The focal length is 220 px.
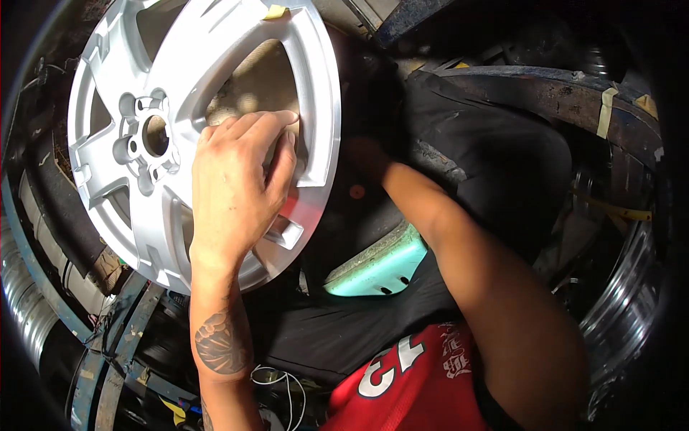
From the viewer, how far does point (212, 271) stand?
165mm

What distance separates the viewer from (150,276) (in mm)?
271

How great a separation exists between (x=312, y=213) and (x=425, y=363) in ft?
0.716

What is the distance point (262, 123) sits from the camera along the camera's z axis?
0.160 metres

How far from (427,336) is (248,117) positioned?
330 mm

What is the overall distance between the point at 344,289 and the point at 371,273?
70mm

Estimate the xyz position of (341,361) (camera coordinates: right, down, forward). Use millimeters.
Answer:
(13, 276, 338)

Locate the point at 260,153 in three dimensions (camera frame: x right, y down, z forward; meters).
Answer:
(-0.056, -0.045, 0.157)

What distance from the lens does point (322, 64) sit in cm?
14.8

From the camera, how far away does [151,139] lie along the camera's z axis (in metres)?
0.227

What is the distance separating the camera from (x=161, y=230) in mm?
233

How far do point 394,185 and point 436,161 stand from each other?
0.433 m

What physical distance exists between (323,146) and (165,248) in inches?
10.32

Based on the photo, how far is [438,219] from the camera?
0.877ft

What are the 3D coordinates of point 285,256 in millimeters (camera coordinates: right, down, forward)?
(-55, 49, 237)

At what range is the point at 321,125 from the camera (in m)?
0.179

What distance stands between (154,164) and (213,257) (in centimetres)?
19.4

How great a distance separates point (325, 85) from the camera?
0.516ft
